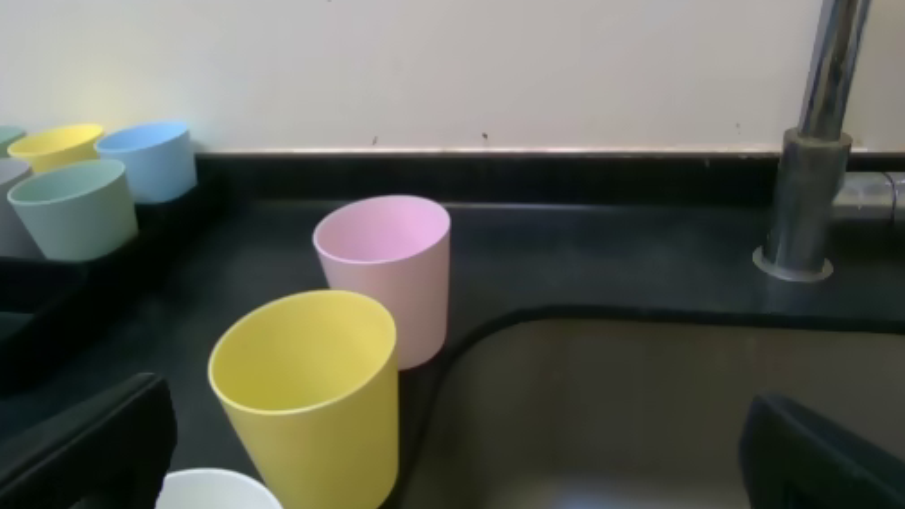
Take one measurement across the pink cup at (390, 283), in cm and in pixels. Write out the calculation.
Physical size ≈ 6.5 cm
Opposite edges: (328, 283), (448, 283)
Size in the image = 448 − 328 = 120 px
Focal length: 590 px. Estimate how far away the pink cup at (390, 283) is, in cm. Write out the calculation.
Depth = focal length × physical size / size in the image = 590 × 6.5 / 120 = 32.0 cm
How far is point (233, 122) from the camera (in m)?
0.56
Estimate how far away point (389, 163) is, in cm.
52.3
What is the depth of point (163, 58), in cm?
54.4
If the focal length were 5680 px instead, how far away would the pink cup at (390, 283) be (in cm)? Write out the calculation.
Depth = focal length × physical size / size in the image = 5680 × 6.5 / 120 = 307.7 cm
